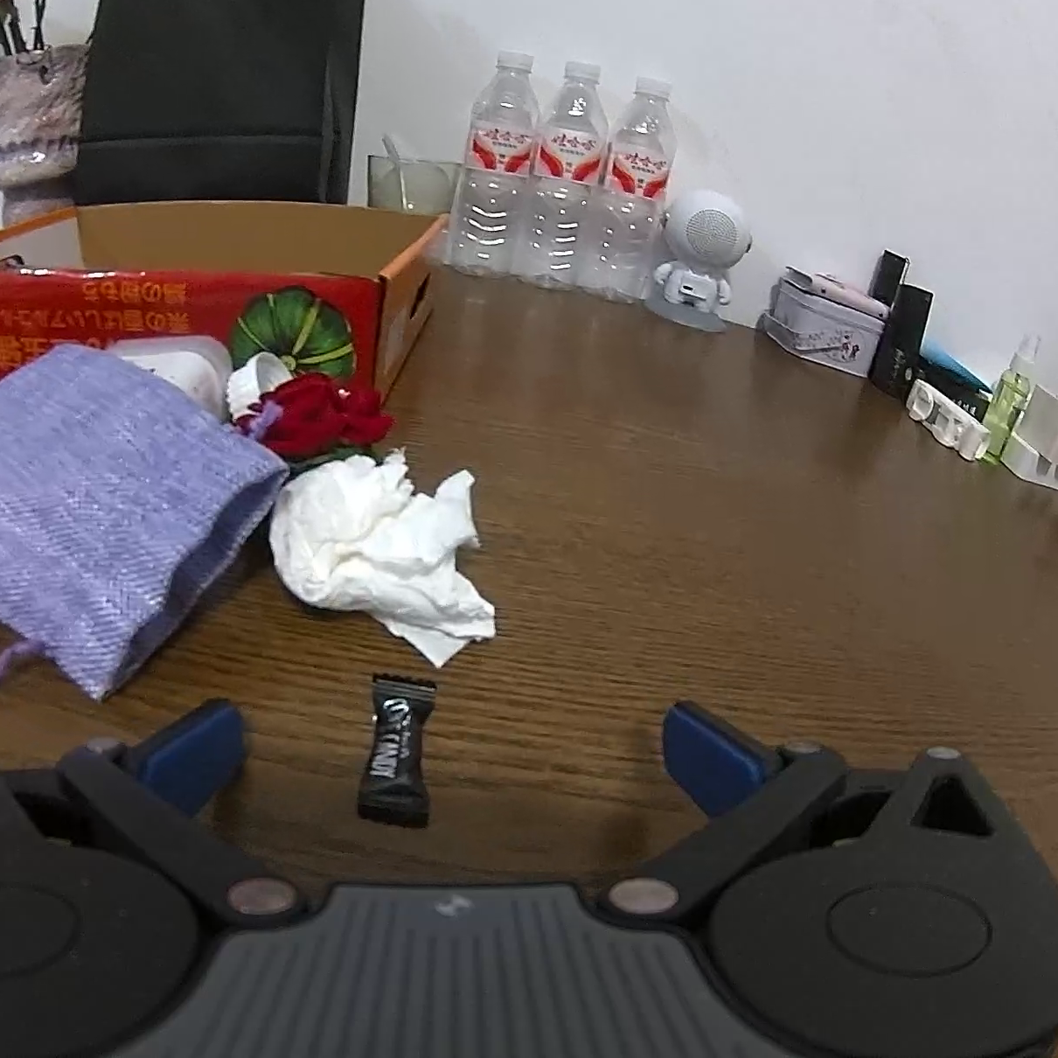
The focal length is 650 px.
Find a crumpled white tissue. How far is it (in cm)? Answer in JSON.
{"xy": [379, 542], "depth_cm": 18.9}
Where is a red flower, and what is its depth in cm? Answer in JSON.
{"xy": [326, 420], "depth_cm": 20.9}
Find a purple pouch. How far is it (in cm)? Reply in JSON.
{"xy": [94, 498], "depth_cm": 16.6}
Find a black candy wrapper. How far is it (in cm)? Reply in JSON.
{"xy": [400, 752], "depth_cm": 15.5}
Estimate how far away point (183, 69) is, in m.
0.419
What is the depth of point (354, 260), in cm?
45.5
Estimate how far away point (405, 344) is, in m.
0.344
